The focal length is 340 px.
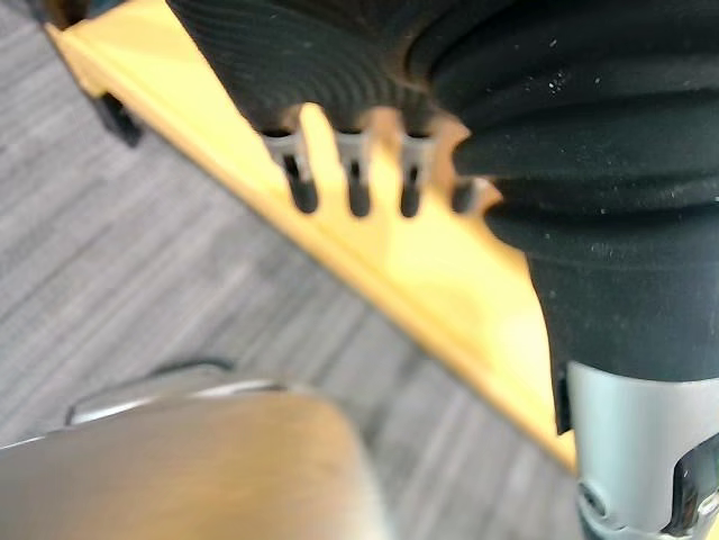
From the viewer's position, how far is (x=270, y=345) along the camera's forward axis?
19.93 inches

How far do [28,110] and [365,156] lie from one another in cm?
60.5

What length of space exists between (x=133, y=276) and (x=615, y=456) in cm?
54.5

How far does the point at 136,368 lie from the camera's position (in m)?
0.443

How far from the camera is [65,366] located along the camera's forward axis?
41.8 centimetres

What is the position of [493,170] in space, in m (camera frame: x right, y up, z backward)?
(0.027, 0.024, -0.073)

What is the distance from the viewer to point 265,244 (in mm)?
539

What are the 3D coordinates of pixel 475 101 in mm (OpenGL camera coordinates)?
(21, 36, -68)

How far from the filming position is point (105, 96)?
0.450 m

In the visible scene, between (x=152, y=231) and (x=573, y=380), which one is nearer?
(x=573, y=380)

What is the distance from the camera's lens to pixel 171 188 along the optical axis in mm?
511

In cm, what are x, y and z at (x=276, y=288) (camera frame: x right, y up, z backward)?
(-14.5, -1.3, -52.9)

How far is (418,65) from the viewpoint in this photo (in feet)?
0.237

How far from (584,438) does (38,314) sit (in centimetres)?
57.4

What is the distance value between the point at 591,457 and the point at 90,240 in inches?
22.86

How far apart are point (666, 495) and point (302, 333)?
478mm

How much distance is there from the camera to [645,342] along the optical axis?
0.071 m

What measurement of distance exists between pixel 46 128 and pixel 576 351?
0.676 meters

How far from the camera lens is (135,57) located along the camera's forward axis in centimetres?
35.9

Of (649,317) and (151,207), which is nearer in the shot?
(649,317)

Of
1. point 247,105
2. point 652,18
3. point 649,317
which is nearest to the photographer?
point 652,18

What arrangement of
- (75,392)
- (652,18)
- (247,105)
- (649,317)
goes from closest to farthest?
1. (652,18)
2. (649,317)
3. (247,105)
4. (75,392)
